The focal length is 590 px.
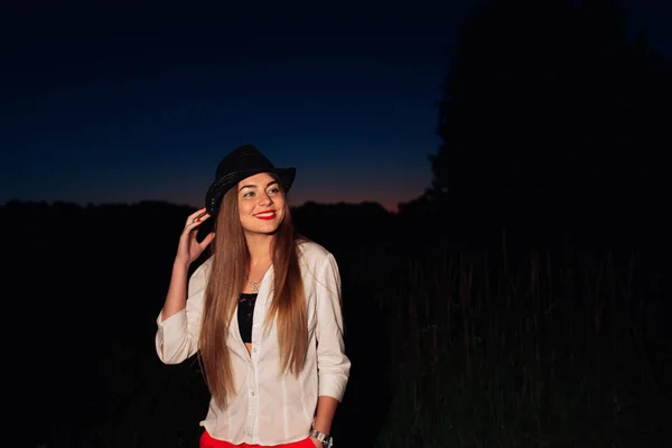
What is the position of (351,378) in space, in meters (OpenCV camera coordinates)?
(0.12, 1.17, 4.47)

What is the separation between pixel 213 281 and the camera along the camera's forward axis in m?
2.25

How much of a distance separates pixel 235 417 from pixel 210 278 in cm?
53

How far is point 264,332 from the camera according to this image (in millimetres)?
2127

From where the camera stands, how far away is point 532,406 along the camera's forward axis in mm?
3781

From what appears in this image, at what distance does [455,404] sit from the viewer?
3.90 metres

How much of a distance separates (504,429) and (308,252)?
2138mm

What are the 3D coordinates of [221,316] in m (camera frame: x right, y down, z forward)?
(-0.43, 0.34, 2.18)

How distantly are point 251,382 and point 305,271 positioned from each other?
0.45 meters

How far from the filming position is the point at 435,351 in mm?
4391

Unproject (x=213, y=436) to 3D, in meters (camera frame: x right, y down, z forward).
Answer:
(-0.45, 0.78, 2.17)

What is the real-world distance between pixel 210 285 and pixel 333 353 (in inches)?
21.4

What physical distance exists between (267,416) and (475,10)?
11.6 m

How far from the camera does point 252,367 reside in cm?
213

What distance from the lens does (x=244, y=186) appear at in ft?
7.38

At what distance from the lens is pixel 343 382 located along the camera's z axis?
2164 mm

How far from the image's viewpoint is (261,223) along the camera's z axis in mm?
2219

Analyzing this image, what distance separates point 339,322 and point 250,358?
36 centimetres
